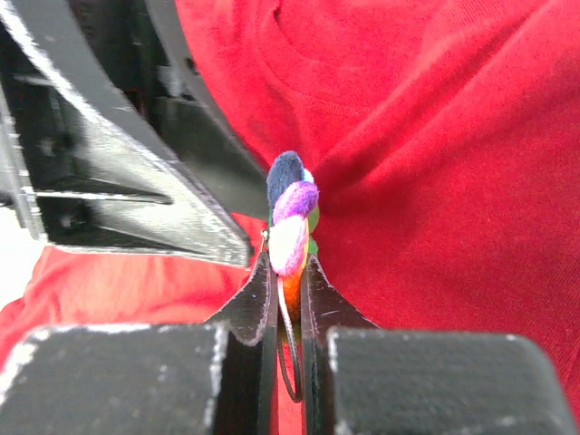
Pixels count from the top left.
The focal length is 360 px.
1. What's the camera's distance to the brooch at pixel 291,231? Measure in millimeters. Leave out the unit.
108
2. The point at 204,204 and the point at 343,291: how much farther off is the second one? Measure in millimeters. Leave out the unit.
37
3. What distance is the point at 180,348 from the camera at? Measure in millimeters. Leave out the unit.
33
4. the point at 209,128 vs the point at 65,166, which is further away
point at 209,128
